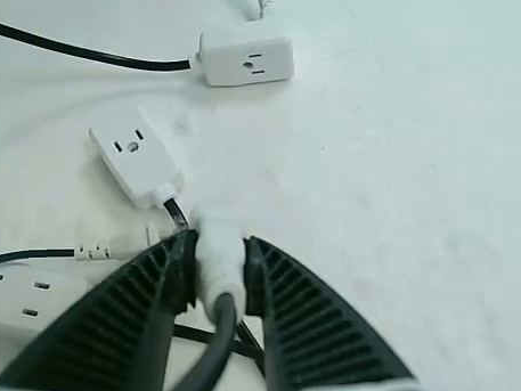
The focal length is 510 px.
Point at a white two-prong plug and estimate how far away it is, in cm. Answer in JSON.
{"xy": [216, 258], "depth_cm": 12.7}
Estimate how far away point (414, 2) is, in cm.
31.9
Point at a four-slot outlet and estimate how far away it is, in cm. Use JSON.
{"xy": [13, 298], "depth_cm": 21.8}
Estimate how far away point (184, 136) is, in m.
0.28
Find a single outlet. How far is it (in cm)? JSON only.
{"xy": [133, 155], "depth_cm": 25.0}
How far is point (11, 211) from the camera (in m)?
0.26
